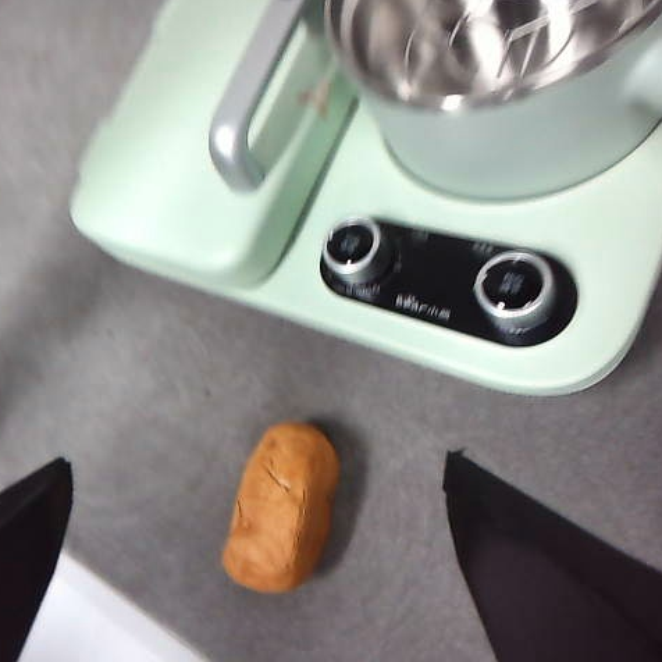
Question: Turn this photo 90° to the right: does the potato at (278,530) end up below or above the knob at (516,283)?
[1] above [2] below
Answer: [1]

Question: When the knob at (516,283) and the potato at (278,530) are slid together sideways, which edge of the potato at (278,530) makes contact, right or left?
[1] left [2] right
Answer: [2]

